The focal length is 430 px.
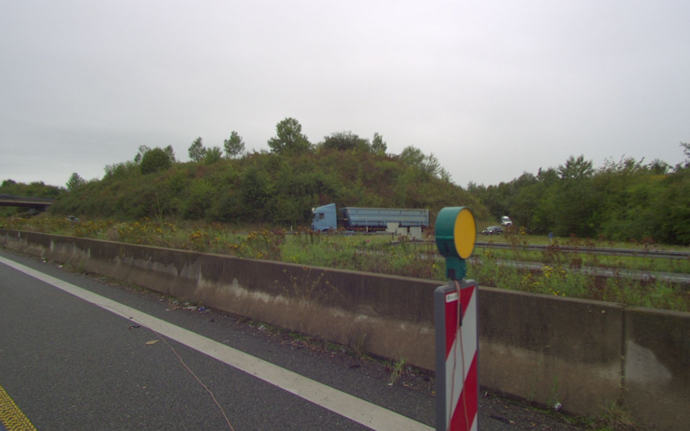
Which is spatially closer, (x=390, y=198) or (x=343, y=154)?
(x=390, y=198)

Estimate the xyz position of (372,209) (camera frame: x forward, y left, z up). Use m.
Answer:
(50.61, -3.20, 0.67)

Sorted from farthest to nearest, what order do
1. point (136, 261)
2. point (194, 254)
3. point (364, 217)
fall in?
point (364, 217), point (136, 261), point (194, 254)

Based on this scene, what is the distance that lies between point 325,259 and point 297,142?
74.3 metres

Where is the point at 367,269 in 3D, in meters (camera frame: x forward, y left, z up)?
(6.15, -0.31, -0.73)

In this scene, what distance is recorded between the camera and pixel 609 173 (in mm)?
38394

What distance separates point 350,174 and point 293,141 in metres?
16.3

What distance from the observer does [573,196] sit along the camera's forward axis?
126ft

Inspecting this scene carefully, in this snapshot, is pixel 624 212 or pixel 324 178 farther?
pixel 324 178

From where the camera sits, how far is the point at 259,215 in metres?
59.4

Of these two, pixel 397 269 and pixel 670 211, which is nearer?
pixel 397 269

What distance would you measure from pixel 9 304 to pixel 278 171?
63911mm

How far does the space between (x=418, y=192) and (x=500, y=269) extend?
67417mm

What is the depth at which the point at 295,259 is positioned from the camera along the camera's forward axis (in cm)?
580

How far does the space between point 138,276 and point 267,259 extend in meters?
3.74

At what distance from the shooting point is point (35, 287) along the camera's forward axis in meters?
8.63

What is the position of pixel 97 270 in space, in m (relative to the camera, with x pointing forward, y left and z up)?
(10.18, 5.88, -1.27)

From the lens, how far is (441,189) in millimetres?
73946

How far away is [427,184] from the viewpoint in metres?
75.6

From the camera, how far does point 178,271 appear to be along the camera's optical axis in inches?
299

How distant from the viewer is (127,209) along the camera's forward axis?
76635 mm

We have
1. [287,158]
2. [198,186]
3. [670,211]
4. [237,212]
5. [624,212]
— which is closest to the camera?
[670,211]

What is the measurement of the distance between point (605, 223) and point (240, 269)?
118 ft
